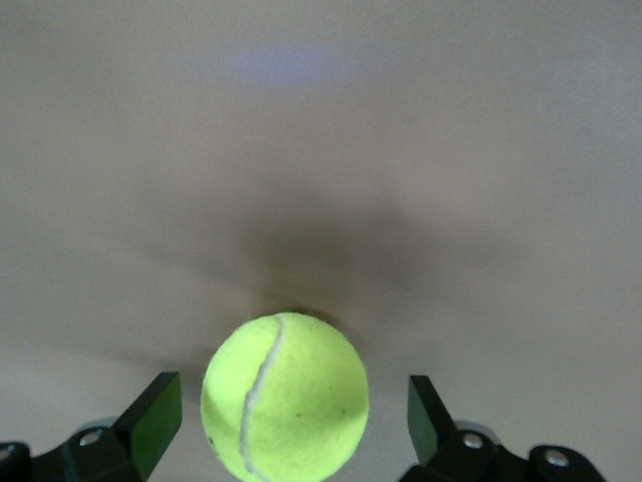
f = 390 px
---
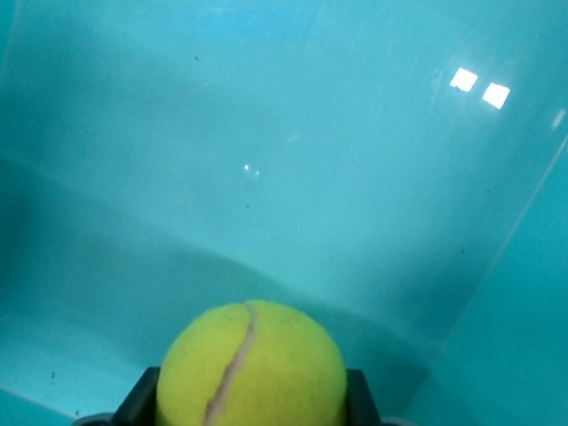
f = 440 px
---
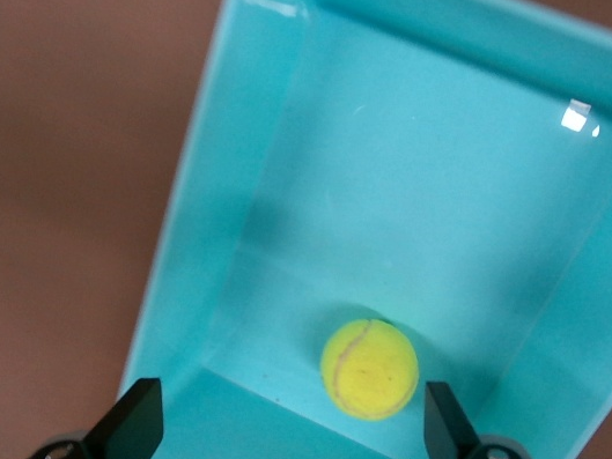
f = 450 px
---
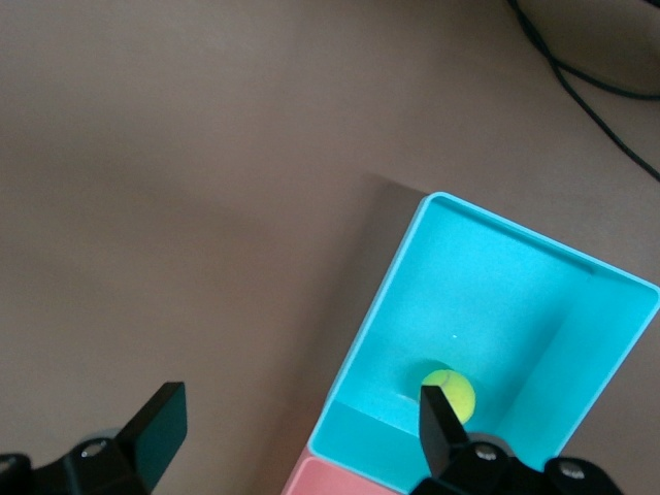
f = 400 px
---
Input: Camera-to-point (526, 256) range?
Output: About 48.0 cm.
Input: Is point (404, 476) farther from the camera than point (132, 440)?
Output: Yes.
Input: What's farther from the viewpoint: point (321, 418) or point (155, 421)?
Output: Point (321, 418).
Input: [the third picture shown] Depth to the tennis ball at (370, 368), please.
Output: About 28.9 cm.
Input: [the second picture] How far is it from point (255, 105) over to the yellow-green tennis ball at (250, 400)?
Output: About 11.6 cm.
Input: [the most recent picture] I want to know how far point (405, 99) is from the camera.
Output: About 45.7 cm.
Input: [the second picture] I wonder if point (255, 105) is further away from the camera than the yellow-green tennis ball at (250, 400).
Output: Yes.
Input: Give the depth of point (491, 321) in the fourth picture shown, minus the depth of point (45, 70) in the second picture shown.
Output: 31.5 cm.
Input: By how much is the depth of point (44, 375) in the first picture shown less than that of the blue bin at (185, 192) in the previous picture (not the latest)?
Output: 4.8 cm.
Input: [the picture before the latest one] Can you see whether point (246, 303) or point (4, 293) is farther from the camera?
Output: Point (4, 293).
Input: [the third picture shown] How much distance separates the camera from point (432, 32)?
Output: About 26.4 cm.
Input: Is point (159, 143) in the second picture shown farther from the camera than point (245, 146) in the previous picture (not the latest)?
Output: No.
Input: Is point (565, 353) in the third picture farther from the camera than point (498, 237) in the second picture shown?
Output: Yes.
